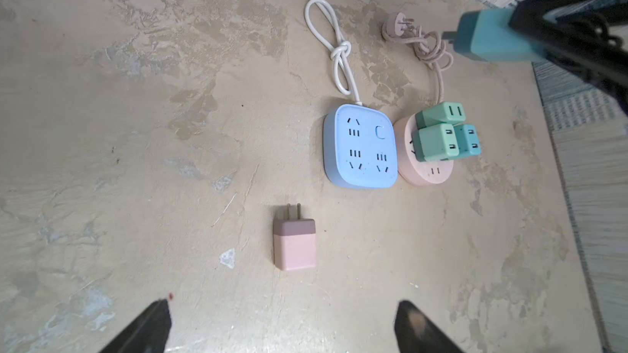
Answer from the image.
Question: After img = np.fliplr(img), which side of the round strip at (x=427, y=174) is the pink charger at (x=295, y=245) on, left or right?
Answer: Right.

Question: In a 1x2 grid whose cells are indexed by increasing x, which cell contains the round strip at (x=427, y=174), column 1 or column 0?
Answer: Column 1.

Question: If the photo were a map with north at the top, would the pink charger at (x=295, y=245) be north of the round strip at (x=427, y=174)?
Answer: No.

Question: Reading the image from its top edge downward, does the round strip at (x=427, y=174) come before the pink charger at (x=295, y=245)?
Answer: Yes.

